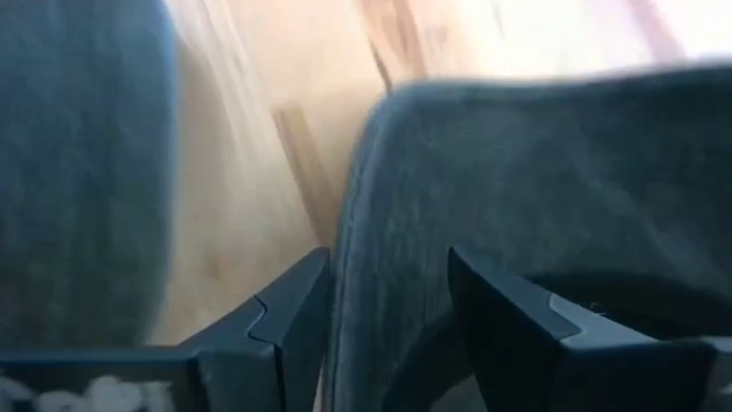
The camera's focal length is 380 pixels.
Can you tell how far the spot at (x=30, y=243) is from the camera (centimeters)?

Around 10.8 cm.

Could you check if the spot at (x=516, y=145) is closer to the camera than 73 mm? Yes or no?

No.

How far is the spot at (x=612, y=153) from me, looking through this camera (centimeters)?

13.9 cm.

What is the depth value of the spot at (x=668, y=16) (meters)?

I'd estimate 0.169 m.

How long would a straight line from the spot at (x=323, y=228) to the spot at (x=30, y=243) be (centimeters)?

Roughly 8.6 cm in a straight line.

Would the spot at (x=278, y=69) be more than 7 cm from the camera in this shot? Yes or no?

Yes.

